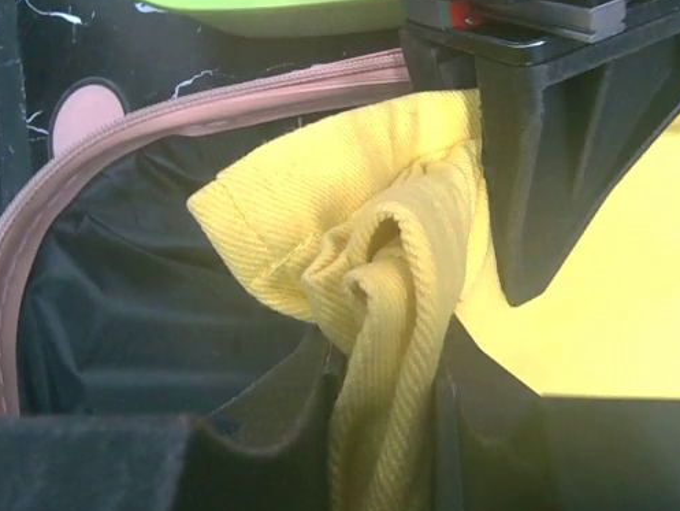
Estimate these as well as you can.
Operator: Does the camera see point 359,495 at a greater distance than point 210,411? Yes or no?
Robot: no
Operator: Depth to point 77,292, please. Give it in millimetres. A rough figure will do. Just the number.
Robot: 234
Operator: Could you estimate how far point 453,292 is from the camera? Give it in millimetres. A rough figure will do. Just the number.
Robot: 113
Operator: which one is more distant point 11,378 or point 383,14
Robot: point 383,14
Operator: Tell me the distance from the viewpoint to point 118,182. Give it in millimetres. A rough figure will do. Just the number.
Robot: 223
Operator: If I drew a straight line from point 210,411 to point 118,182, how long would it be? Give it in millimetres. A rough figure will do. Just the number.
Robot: 92
